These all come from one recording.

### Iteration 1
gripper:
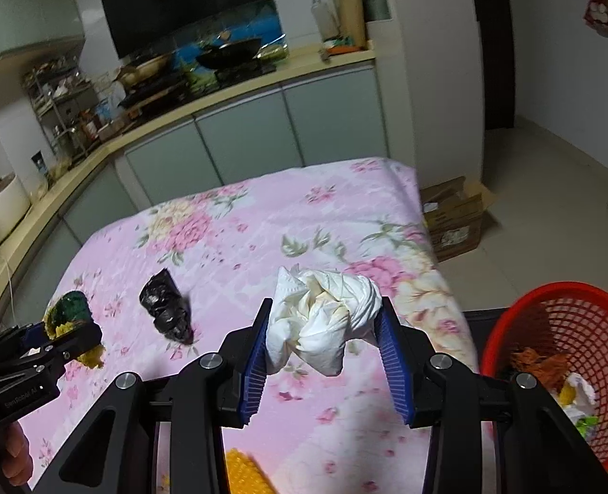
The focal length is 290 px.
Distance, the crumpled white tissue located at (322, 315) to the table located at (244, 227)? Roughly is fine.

They're about 311mm apart.

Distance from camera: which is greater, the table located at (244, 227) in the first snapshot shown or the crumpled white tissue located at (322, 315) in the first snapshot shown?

That would be the table.

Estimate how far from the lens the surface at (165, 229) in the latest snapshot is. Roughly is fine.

It's roughly 451mm from the lens.


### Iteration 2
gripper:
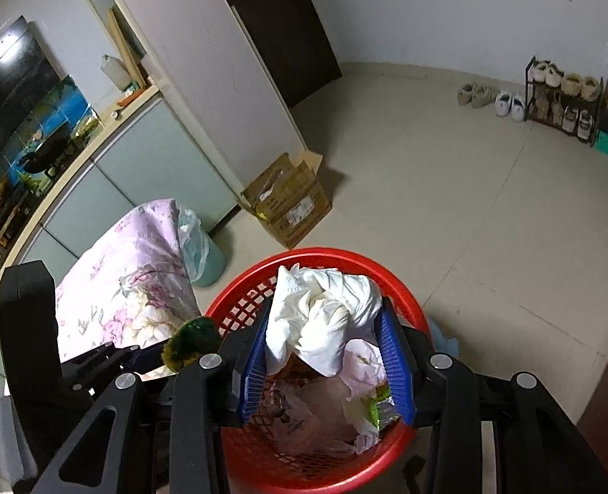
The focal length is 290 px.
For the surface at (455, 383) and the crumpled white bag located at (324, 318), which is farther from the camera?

It would be the crumpled white bag located at (324, 318).

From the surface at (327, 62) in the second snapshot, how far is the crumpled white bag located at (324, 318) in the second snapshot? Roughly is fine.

Somewhere around 2395mm.

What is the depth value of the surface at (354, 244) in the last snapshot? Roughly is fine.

It's 1077mm away.

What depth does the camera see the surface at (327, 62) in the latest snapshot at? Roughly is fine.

1978mm, roughly.

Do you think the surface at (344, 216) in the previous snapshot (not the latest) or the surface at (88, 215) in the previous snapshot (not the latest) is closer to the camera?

Going with the surface at (344, 216) in the previous snapshot (not the latest).

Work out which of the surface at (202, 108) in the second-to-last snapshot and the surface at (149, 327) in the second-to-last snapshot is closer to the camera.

The surface at (149, 327) in the second-to-last snapshot is nearer the lens.

